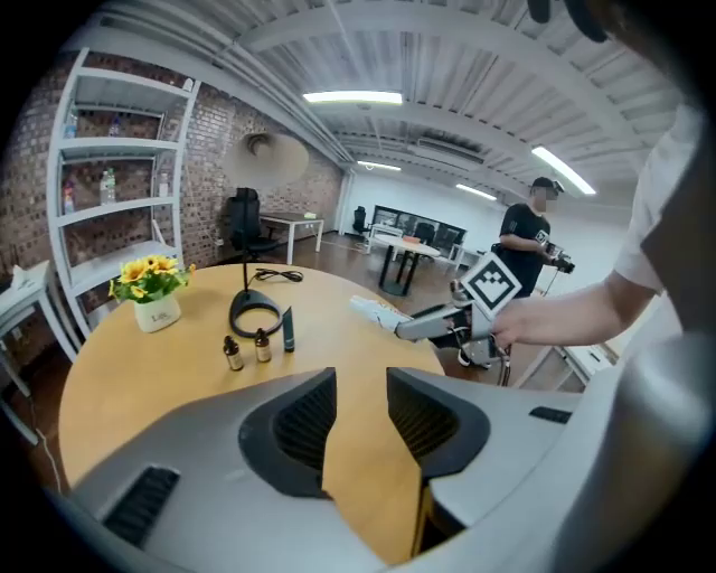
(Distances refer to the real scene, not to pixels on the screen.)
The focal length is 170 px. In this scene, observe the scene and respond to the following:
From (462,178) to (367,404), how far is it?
624.9 cm

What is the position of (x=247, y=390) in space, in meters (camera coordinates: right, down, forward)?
(-0.058, 0.055, 0.067)

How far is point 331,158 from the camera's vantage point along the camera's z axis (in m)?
4.158

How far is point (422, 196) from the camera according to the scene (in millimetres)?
5054

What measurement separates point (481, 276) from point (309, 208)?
4610mm

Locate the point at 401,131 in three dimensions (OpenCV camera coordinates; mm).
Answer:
(833, -3211, 2859)

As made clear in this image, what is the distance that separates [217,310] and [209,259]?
2239 mm

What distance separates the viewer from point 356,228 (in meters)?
5.621

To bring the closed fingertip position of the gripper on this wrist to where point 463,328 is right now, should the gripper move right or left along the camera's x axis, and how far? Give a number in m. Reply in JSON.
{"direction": "right", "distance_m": 0.138}

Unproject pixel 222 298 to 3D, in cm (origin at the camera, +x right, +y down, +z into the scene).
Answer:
(-44.7, 5.5, 44.7)

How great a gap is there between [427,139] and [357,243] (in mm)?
3415

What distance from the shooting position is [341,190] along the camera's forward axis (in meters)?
5.518

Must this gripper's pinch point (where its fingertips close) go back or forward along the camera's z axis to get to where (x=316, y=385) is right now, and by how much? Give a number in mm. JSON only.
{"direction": "back", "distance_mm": 27}

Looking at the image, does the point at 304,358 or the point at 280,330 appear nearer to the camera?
the point at 304,358

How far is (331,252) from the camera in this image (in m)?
3.870

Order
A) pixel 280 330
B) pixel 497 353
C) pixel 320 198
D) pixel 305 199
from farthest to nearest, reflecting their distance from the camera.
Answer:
1. pixel 320 198
2. pixel 305 199
3. pixel 280 330
4. pixel 497 353

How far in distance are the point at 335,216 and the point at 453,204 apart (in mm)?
4125

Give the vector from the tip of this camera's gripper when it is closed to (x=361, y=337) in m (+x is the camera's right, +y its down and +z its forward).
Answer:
(-0.008, 0.104, 0.345)

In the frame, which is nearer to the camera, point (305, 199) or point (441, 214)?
point (305, 199)

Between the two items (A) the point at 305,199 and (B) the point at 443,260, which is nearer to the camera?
(A) the point at 305,199

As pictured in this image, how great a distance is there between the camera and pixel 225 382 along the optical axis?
0.781 feet

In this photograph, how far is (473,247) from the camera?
205.26 inches

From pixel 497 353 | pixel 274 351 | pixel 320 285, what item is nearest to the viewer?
pixel 497 353

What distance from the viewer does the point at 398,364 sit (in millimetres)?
390

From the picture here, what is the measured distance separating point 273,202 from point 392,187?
3896 millimetres

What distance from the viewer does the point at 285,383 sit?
80 millimetres

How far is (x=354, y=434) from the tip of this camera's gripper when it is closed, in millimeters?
234
